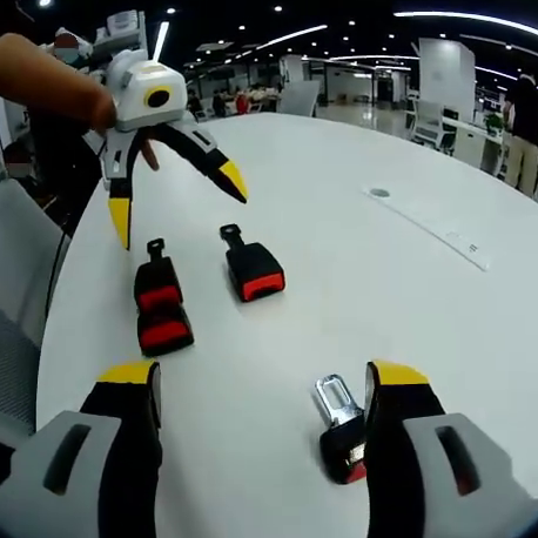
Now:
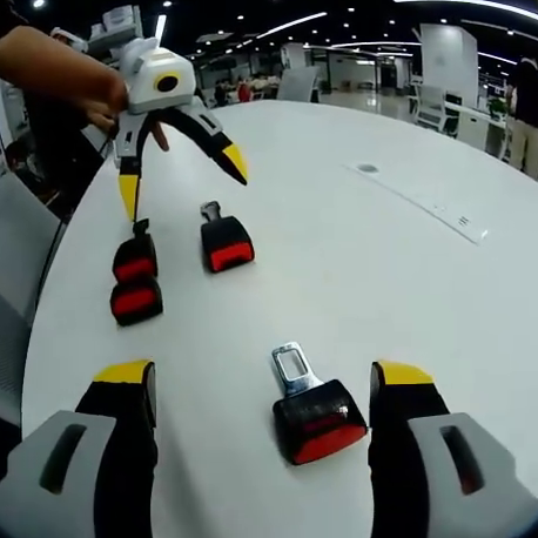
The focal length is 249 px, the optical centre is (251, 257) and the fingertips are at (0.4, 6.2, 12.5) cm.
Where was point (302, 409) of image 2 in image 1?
[352, 438]
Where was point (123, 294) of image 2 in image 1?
[151, 326]
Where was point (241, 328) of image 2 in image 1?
[279, 361]
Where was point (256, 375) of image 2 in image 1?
[298, 407]
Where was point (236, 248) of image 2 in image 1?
[269, 278]
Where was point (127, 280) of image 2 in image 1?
[151, 308]
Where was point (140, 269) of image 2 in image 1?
[165, 297]
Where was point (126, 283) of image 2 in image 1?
[150, 312]
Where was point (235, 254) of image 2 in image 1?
[267, 284]
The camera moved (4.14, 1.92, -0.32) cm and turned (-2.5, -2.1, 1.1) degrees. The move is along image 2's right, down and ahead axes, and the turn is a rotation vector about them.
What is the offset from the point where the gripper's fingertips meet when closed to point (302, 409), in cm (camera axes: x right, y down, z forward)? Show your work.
Match in image 1: (352, 438)
Lens distortion: too large to triangulate
Depth ≈ 12.4 cm
Right of the camera ≈ 3.0 cm
Down from the camera ≈ 8.9 cm
Offset = (right, down, depth) − fingertips = (3.0, 8.9, 12.4) − (0.4, 6.2, 12.5) = (2.6, 2.7, -0.1) cm
Between the fingers? no
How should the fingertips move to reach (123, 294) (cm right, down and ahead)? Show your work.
Match in image 1: (151, 326)
Lens distortion: too large to triangulate
Depth ≈ 21.3 cm
Right of the camera ≈ -12.2 cm
Down from the camera ≈ 3.6 cm
Offset = (right, down, depth) − fingertips = (-12.2, 3.6, 21.3) − (0.4, 6.2, 12.5) = (-12.6, -2.6, 8.8) cm
Between the fingers? no
